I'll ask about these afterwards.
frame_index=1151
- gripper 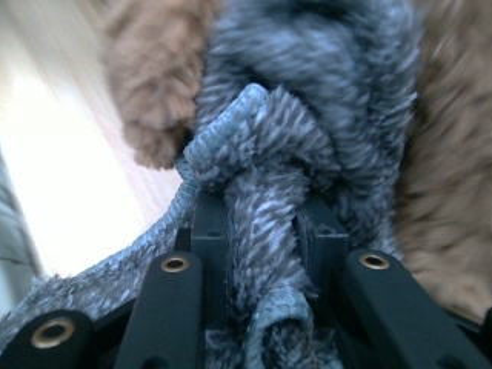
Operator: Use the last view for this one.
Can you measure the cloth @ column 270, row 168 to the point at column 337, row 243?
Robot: 0.026 metres
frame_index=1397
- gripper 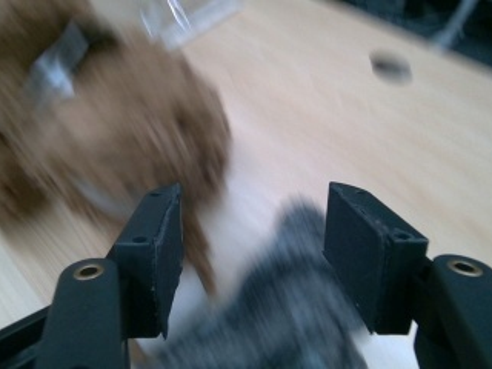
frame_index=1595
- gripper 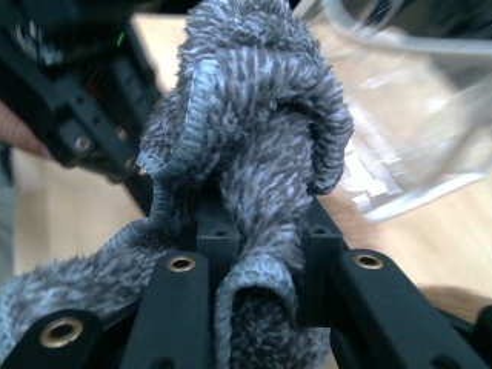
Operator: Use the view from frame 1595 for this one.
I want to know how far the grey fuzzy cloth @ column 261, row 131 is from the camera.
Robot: 0.093 metres
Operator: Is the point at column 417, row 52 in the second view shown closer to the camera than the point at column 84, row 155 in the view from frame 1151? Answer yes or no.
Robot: no
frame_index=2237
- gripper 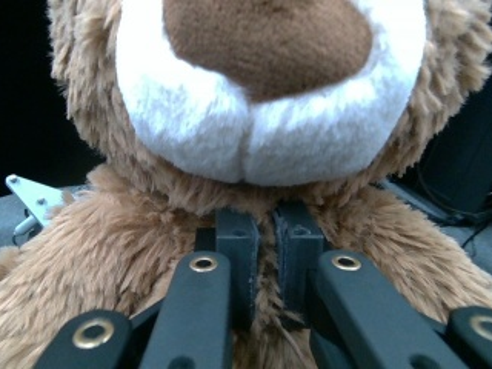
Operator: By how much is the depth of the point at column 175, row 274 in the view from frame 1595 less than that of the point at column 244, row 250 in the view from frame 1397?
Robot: 0.184 metres
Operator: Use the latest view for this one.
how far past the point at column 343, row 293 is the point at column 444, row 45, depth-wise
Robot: 0.022 metres
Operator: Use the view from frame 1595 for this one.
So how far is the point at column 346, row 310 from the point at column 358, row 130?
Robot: 0.374 metres
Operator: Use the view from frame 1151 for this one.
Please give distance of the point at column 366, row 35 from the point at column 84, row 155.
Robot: 0.153 metres
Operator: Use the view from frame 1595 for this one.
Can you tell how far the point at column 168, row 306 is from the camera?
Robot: 0.059 metres
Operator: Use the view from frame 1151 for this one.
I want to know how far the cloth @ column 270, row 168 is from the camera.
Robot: 0.088 metres
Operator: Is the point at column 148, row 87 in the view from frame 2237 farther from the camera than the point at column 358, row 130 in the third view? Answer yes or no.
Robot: no
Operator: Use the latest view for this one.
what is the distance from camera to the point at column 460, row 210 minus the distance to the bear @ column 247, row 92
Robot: 1.543 metres
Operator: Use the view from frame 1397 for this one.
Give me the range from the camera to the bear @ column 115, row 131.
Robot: 0.187 metres
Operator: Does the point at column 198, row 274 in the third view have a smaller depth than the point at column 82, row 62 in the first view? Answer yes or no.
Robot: yes
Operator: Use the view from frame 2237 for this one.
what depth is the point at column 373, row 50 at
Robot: 0.080 metres
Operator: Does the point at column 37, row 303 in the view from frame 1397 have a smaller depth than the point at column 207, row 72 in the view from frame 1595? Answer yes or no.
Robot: no
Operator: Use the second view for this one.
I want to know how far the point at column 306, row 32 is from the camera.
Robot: 0.457 metres
